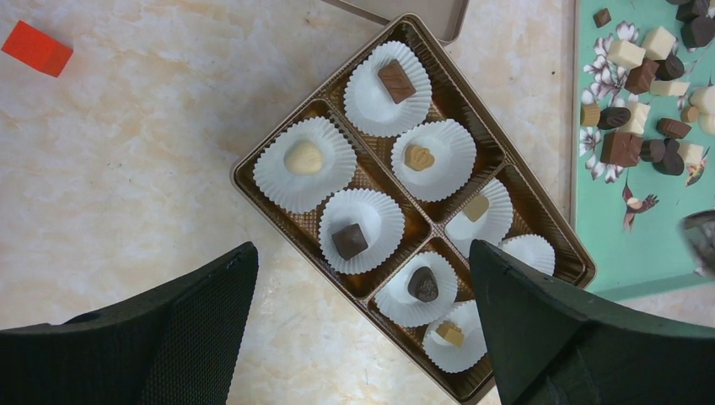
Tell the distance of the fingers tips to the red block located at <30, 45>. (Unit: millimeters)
About 289 mm straight-line.
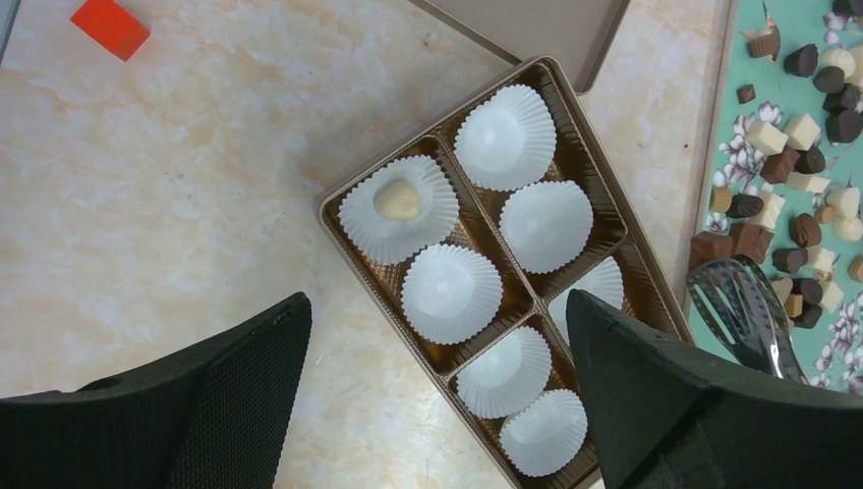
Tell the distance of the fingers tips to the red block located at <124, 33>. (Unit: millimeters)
About 264 mm straight-line.
